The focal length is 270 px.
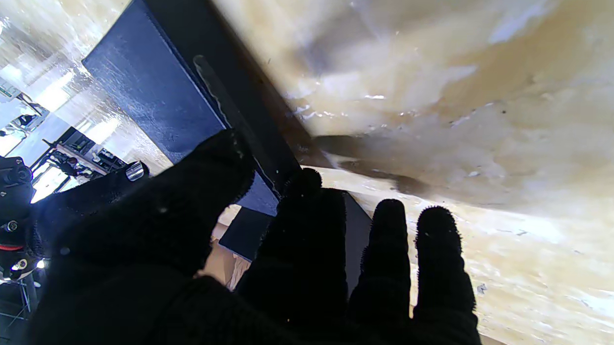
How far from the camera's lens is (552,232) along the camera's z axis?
13.1 cm

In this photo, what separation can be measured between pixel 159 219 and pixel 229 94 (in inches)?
3.06

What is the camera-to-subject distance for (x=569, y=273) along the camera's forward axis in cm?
15.3

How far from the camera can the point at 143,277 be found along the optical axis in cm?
5.4

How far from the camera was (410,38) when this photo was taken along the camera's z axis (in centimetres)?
8.7

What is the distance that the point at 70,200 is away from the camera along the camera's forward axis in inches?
9.23

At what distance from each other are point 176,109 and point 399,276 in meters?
0.137

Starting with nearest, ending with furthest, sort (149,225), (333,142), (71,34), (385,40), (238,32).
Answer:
1. (149,225)
2. (385,40)
3. (238,32)
4. (333,142)
5. (71,34)

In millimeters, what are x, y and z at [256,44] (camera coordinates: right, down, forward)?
(-23, -58, 123)

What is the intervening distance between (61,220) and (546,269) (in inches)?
14.36

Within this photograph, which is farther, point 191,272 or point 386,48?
point 386,48

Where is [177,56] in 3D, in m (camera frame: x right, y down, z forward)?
(-0.052, -0.046, 0.108)

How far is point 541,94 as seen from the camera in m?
0.082

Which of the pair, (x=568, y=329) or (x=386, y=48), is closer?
(x=386, y=48)

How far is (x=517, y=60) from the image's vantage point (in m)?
0.077

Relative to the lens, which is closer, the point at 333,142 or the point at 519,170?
the point at 519,170

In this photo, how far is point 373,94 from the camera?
114 mm

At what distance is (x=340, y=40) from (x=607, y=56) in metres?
0.074

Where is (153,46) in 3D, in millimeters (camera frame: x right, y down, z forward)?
(-64, -52, 111)

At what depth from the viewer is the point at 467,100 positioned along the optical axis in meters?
0.095

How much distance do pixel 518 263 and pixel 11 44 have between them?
59.3 cm

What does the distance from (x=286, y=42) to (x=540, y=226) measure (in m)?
0.150

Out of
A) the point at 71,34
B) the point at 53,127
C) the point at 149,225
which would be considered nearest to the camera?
the point at 149,225
